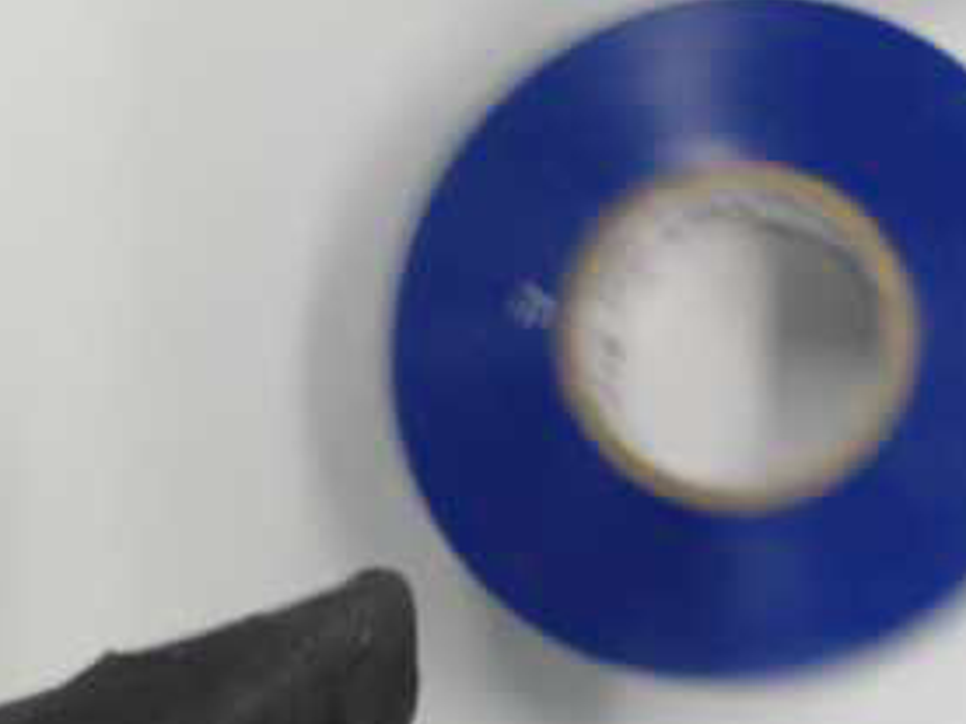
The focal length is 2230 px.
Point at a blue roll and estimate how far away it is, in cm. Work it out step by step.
Location: (645, 571)
Edge pixels: (588, 37), (885, 631)
Size in pixels = sqrt((885 - 588)**2 + (631 - 37)**2) = 664 px
True size ~ 7.0 cm
Depth = focal length * true size / size in pixels = 2230 * 7.0 / 664 = 23.5 cm
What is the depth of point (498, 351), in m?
0.235
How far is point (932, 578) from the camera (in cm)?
22.8
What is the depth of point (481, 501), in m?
0.234
